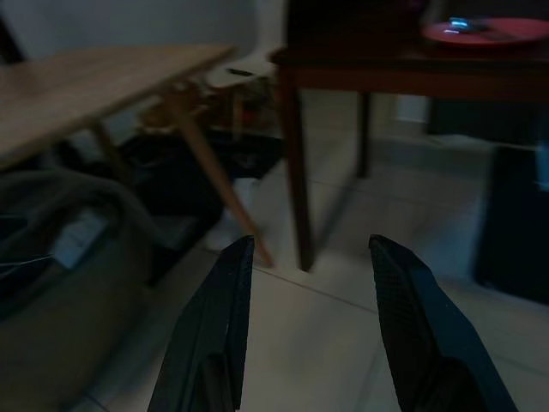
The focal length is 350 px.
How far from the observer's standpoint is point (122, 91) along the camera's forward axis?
0.61m

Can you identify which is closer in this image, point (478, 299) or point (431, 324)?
point (431, 324)

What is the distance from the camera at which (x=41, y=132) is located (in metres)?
0.49

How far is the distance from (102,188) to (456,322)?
0.91 metres

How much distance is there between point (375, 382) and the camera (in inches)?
29.53

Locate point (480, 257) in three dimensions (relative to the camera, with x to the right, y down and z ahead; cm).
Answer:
(57.9, 15.8, 97.0)

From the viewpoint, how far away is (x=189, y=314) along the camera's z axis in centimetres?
6.6

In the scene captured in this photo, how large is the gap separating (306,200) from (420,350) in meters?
0.84

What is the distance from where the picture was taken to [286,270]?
1.04m

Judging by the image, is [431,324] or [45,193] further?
[45,193]

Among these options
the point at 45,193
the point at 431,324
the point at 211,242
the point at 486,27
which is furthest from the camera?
the point at 211,242

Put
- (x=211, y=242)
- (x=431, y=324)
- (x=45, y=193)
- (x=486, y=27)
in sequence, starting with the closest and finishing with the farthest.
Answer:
(x=431, y=324), (x=486, y=27), (x=45, y=193), (x=211, y=242)

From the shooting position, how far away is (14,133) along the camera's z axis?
1.632ft

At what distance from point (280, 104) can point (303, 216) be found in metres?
0.31

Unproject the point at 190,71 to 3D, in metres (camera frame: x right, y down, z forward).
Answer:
(-0.171, -0.262, 0.699)

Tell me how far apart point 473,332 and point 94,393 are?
98.8 centimetres

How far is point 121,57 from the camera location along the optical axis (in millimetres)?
841

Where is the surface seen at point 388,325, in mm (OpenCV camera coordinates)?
(27, 30, 84)

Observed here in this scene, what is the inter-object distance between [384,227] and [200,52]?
764 mm

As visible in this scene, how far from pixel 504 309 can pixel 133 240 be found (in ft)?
3.09

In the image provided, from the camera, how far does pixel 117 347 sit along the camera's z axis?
2.981 feet

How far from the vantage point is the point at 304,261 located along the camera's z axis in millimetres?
1013

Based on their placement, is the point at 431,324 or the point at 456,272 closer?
the point at 431,324
